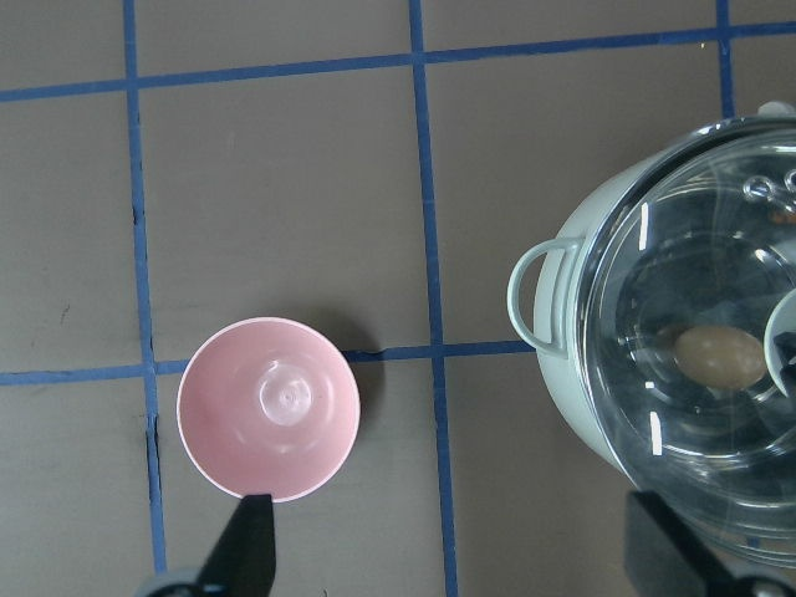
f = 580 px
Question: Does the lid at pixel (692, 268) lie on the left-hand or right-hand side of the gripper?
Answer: Right

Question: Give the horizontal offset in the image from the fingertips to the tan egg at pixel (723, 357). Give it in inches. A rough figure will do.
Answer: Right: 8 inches

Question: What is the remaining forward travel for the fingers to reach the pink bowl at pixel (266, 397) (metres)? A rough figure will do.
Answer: 0.30 metres

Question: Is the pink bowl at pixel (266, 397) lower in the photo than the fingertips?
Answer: No

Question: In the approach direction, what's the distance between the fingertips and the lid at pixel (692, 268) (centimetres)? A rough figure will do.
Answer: 25 centimetres

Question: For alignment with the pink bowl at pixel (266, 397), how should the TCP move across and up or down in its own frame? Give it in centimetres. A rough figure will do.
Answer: Left: 12 centimetres, then down: 5 centimetres

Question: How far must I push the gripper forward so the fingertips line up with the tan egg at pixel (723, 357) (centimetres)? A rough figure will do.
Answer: 22 centimetres

